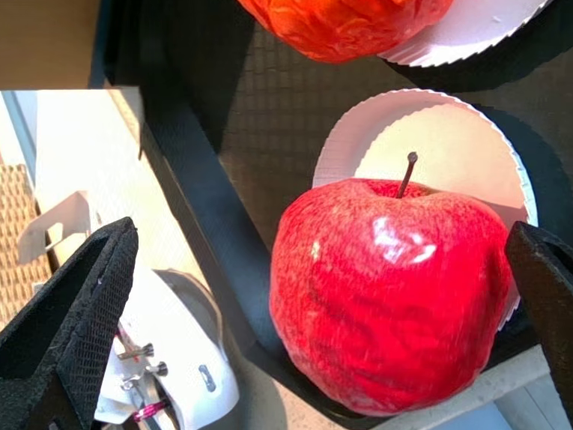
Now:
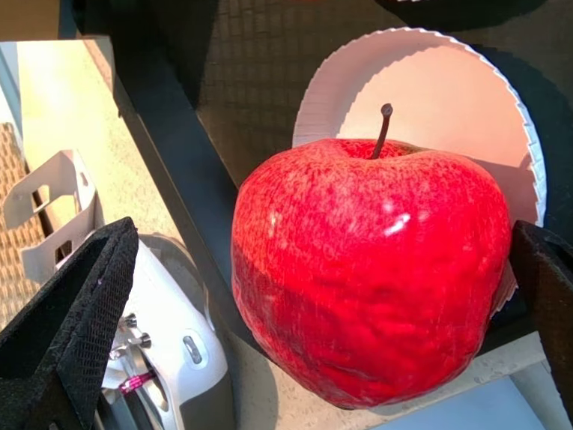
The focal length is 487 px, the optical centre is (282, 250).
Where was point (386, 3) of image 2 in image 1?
[398, 68]
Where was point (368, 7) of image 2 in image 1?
[382, 70]
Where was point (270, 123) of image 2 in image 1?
[289, 167]
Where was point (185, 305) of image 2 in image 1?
[201, 334]
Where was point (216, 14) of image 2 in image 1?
[241, 71]
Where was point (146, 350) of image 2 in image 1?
[161, 378]
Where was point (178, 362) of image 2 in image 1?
[194, 389]
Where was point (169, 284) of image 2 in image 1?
[185, 314]
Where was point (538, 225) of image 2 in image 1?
hidden
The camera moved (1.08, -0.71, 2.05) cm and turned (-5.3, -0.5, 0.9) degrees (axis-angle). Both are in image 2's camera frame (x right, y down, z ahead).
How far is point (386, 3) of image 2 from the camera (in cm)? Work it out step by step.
Same point in image 1: (398, 68)
Lens distortion: small
Without the rotation = (398, 68) rotated by (5.3, 0.5, -0.9) degrees = (404, 12)
Disparity in x = 404 - 386 = 18 px
Pixels from centre = 404 - 282 = 122 px
Depth = (focal length * move right - pixels from centre * move ahead) / disparity = (487 * 1.08 - 122 * 2.05) / 18 = (525.96 - 250.1) / 18 = 275.86 / 18 = 15.3 cm
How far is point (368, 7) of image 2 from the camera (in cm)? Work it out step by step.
Same point in image 1: (382, 70)
Lens distortion: small
Without the rotation = (382, 70) rotated by (5.3, 0.5, -0.9) degrees = (387, 15)
Disparity in x = 387 - 368 = 19 px
Pixels from centre = 387 - 282 = 105 px
Depth = (focal length * move right - pixels from centre * move ahead) / disparity = (487 * 1.08 - 105 * 2.05) / 19 = (525.96 - 215.25) / 19 = 310.71 / 19 = 16.4 cm
